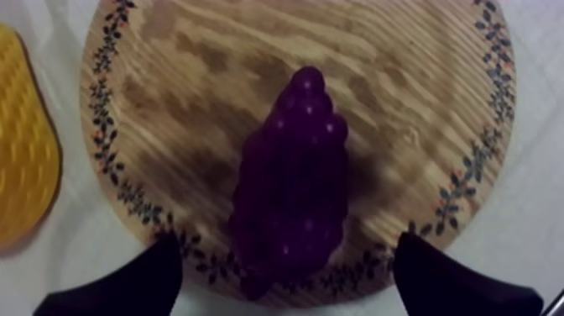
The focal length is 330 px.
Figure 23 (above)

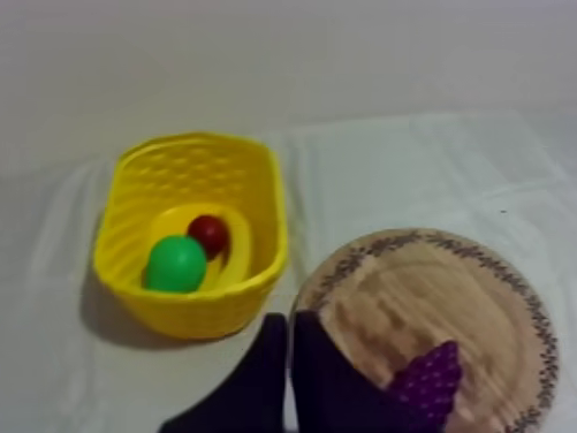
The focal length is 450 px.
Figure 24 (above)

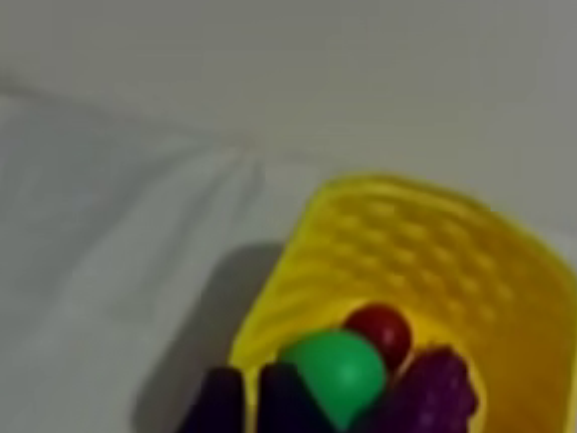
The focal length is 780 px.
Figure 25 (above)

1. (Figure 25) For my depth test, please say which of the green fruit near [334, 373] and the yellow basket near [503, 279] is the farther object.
The yellow basket
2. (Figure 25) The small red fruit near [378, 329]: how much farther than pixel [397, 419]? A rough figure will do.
8 cm
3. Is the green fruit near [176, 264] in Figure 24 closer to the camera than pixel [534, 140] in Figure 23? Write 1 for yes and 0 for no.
0
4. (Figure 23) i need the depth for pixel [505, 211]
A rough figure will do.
19 cm
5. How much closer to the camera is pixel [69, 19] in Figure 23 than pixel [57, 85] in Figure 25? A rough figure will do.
50 cm
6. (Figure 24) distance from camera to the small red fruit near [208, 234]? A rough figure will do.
54 cm
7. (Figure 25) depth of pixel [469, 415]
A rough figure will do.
46 cm
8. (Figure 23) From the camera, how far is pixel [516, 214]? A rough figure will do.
19 cm
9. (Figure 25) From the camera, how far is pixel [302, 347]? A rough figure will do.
47 cm
